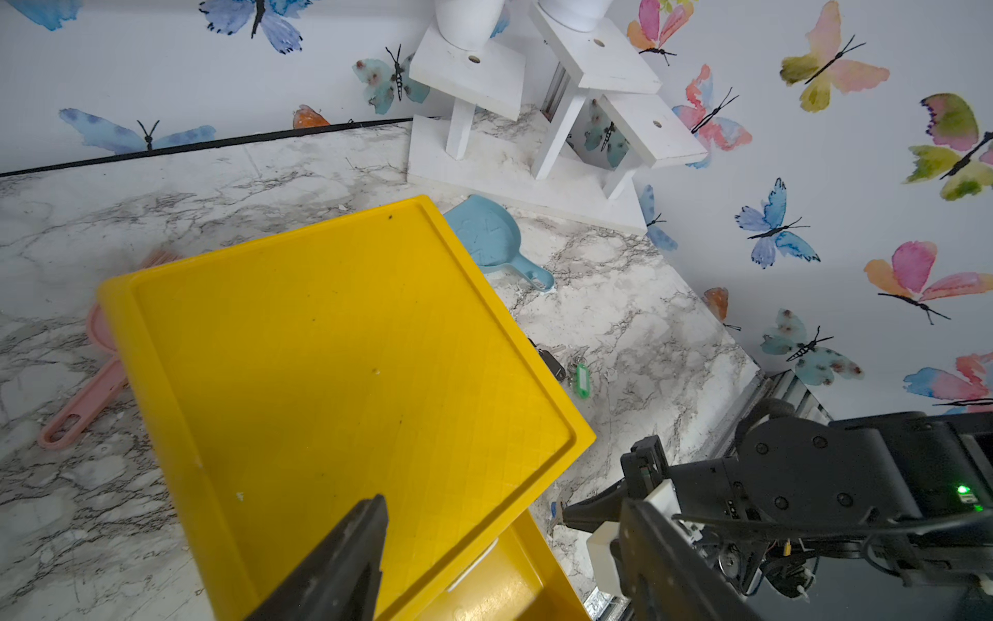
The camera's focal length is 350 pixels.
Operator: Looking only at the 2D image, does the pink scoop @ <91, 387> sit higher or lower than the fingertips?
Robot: Higher.
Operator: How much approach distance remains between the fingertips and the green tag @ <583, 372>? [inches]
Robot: About 13.8 inches.
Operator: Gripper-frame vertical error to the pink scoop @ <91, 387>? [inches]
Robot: 4.3 inches down.
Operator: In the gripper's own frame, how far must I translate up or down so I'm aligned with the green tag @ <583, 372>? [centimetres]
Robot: 20.6 centimetres down.
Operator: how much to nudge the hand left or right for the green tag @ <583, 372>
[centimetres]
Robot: 11.8 centimetres to the right.
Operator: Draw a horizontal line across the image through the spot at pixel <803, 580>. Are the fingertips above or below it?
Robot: Above.
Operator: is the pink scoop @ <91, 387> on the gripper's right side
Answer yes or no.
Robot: No.
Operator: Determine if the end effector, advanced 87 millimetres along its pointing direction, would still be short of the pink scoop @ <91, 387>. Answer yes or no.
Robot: Yes.
